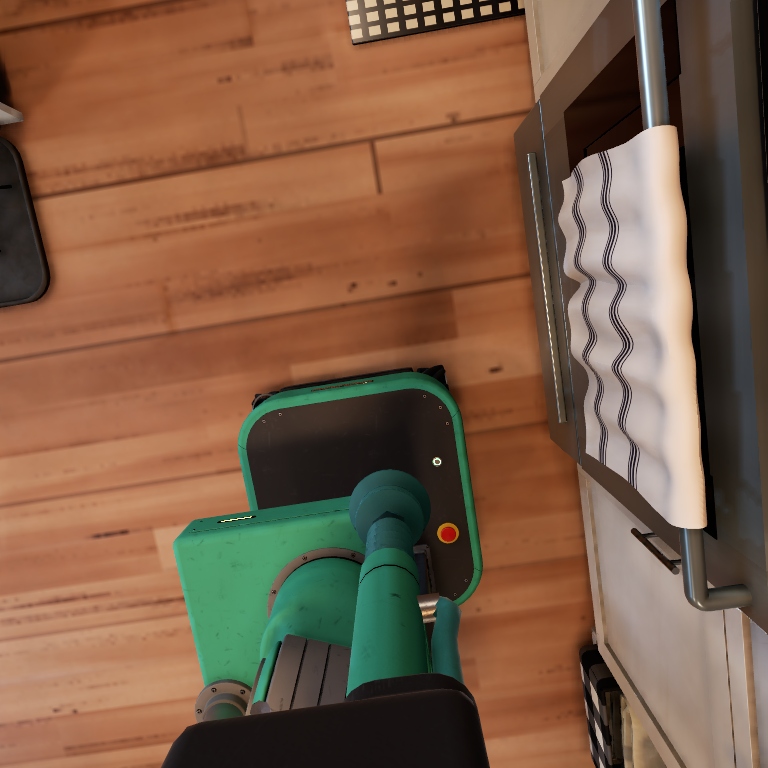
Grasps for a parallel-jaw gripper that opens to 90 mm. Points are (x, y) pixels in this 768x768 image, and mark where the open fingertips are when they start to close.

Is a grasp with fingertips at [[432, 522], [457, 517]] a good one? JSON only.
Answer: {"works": false, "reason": "misses"}

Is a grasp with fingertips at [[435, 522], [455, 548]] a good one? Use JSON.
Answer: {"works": true}

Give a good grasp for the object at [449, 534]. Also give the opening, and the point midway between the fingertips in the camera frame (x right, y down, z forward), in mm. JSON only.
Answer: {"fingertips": [[436, 536], [460, 530]], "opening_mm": 56, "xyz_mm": [142, 330, 1240]}

